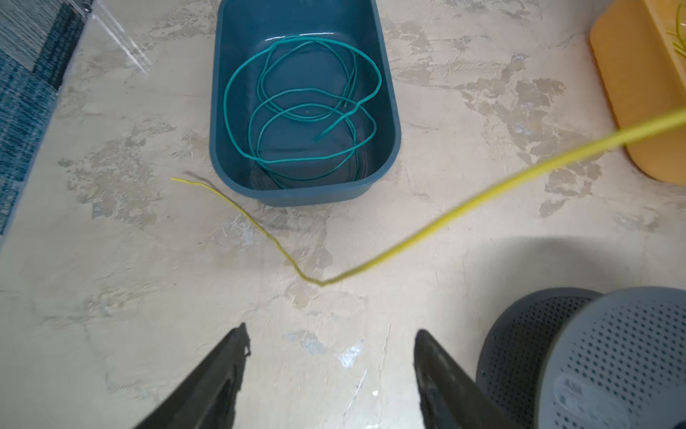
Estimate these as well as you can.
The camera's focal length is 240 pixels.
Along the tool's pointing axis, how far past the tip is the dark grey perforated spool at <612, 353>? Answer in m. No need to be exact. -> 0.03 m
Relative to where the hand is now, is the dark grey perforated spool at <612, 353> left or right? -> right
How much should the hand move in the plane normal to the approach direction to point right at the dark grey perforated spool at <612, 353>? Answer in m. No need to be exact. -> right by 0.18 m and down by 0.06 m
